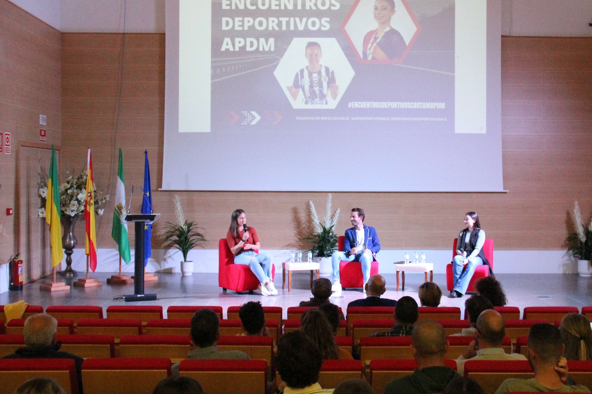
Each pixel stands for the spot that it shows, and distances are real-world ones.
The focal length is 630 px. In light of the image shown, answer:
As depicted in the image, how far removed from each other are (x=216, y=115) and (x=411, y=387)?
8254 mm

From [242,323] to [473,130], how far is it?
7.36 metres

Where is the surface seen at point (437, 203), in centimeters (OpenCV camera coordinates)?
(238, 12, 1040)

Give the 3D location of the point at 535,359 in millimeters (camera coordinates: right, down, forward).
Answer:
(955, 650, 2457)

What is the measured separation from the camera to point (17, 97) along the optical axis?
9214 mm

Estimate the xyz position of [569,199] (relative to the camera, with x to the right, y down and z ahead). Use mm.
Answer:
(4636, 48, 10451)

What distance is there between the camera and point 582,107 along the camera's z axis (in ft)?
34.3

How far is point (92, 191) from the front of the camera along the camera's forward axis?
936 cm

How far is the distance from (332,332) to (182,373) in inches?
36.4

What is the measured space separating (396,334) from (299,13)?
7.48 metres

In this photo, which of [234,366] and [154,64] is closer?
[234,366]

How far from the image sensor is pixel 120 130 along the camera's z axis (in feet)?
34.9

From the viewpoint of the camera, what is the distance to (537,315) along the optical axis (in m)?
4.82

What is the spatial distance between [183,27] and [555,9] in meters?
6.19

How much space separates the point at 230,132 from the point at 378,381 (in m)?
7.83

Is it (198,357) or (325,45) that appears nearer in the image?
(198,357)

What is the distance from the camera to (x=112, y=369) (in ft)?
8.77

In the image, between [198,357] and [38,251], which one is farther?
[38,251]

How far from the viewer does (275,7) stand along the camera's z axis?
10.1 metres

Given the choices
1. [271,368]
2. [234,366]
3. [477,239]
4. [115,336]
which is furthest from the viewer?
[477,239]

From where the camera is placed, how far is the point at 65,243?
33.0ft

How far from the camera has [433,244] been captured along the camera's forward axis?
1045cm

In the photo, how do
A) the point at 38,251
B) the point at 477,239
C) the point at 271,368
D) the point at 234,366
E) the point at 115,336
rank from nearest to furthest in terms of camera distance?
the point at 234,366, the point at 271,368, the point at 115,336, the point at 477,239, the point at 38,251
